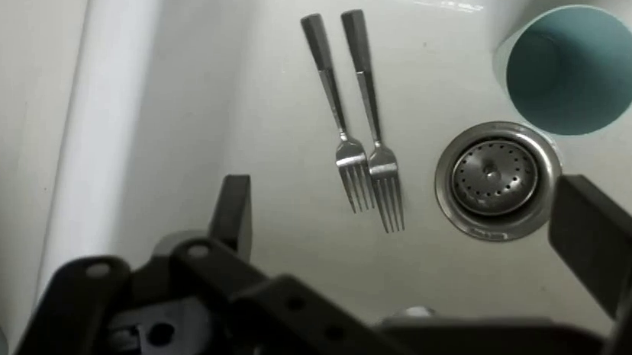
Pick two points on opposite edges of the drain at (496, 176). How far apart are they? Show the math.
Real span: about 11.3 cm
Opposite edges: (480, 238), (511, 122)
Span in the image = sqrt((511 - 480)^2 + (238 - 122)^2) = 120 px
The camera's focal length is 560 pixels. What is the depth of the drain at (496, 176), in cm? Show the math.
Depth = focal length * real span / span in the image = 560 * 11.3 / 120 = 52.7 cm
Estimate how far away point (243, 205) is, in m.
0.135
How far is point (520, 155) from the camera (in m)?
0.523
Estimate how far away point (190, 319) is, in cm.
11.5
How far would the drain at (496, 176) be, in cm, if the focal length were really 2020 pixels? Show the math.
Depth = focal length * real span / span in the image = 2020 * 11.3 / 120 = 190.2 cm
